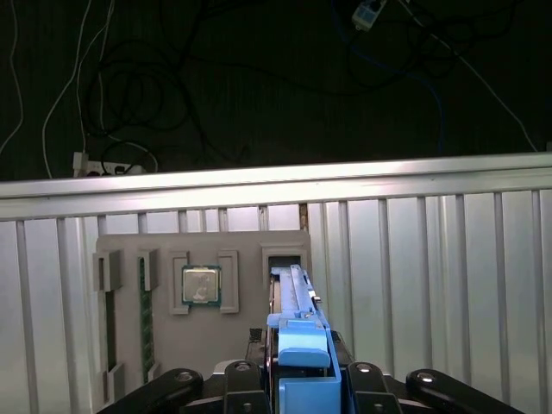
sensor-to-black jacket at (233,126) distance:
not visible
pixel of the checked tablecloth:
not in view
